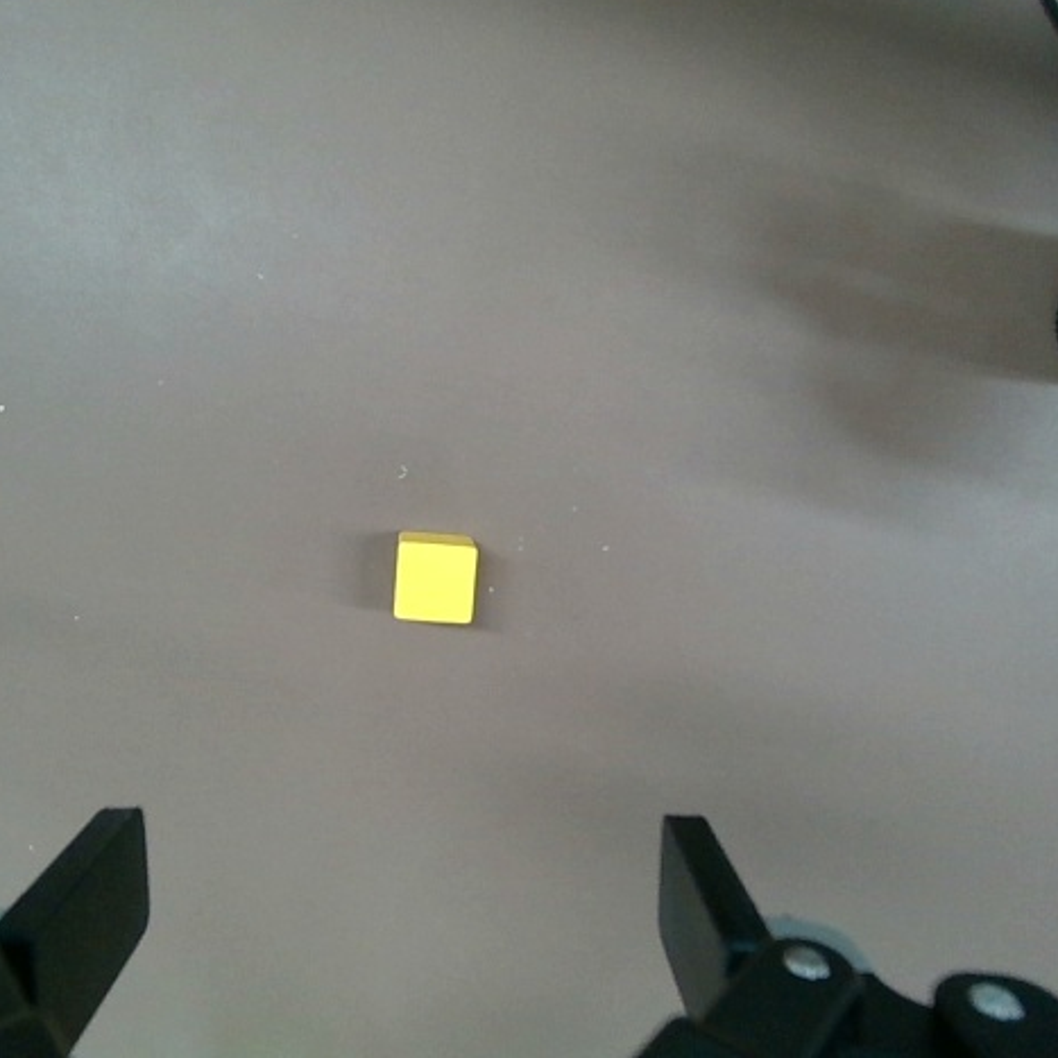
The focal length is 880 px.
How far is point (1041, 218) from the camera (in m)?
0.583
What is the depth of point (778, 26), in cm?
55.9
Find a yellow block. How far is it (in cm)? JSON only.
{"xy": [436, 569], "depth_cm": 54.9}
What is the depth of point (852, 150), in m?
0.571
